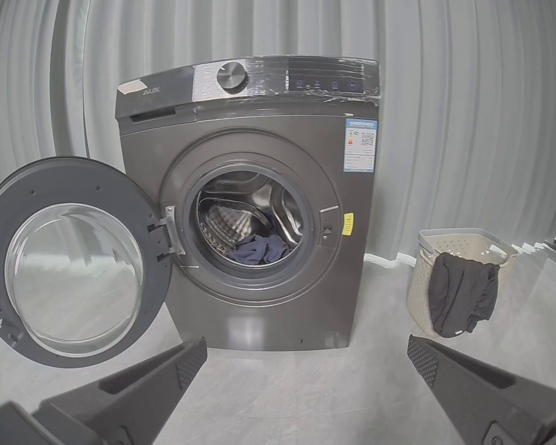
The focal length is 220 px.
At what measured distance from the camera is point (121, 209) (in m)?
0.40

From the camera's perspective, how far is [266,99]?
15.43 inches

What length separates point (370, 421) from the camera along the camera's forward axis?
41.6 centimetres

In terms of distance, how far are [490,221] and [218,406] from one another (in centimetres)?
177.9

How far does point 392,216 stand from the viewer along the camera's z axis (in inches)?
41.78

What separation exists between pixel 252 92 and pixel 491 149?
1.36 meters

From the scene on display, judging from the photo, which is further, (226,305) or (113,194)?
(226,305)

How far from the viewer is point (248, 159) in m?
0.45

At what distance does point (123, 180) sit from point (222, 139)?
8.83 inches

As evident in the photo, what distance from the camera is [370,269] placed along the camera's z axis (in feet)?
3.66

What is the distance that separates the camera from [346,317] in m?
0.59

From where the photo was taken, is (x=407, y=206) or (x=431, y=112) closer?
(x=431, y=112)

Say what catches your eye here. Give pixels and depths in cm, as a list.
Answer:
- cream laundry basket (461, 239): 73.2 cm
- dark grey garment (466, 292): 48.2 cm
- grey washing machine (277, 122): 41.1 cm
- blue garment (256, 247): 65.3 cm

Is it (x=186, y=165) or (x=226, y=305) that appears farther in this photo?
(x=226, y=305)

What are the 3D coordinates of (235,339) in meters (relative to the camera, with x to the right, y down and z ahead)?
(-0.149, 0.387, 0.659)

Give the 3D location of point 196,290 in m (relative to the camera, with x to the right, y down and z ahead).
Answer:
(-0.236, 0.193, 0.589)

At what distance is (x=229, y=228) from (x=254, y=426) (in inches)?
26.43

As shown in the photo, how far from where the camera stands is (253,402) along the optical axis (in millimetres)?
515
